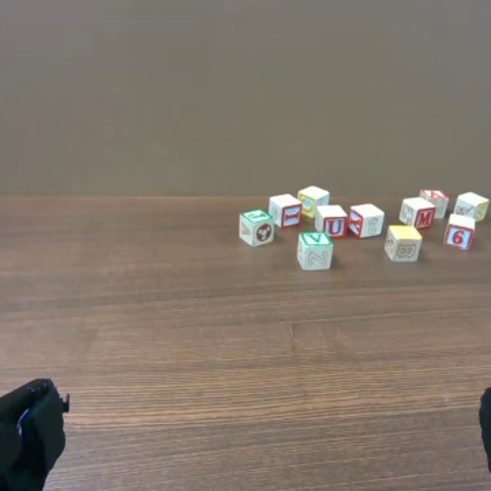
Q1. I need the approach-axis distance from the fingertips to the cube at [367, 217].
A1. Something like 41.8 cm.

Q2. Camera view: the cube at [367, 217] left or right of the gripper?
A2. Right.

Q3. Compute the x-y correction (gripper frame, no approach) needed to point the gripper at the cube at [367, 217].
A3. It's 10.4 cm to the right and 12.8 cm down.

